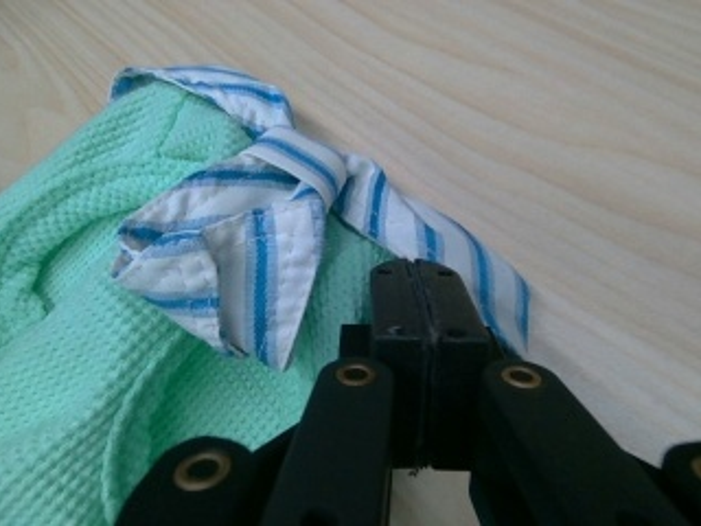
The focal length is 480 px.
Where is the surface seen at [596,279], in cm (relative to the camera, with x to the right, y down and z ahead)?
(6.8, 0.5, 12.9)

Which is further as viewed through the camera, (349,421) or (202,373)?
(202,373)

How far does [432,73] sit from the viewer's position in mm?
169

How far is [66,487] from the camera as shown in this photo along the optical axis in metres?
0.082

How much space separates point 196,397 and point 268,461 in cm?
4.4

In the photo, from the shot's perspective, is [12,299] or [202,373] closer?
[202,373]

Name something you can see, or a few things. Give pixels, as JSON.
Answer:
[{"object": "striped collar", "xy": [261, 220]}]

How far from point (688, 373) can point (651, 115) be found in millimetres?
83

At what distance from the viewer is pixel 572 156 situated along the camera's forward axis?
5.76 inches

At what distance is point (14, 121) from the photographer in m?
0.189

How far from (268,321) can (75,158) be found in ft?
0.292

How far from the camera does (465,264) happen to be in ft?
0.360

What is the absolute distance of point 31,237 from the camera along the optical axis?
145mm

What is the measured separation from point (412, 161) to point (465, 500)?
0.099 metres

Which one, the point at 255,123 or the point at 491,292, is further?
the point at 255,123

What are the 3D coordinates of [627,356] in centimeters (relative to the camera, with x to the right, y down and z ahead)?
(7.1, 2.4, 11.9)

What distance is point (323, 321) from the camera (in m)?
0.104

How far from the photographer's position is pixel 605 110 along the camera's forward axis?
0.499 ft
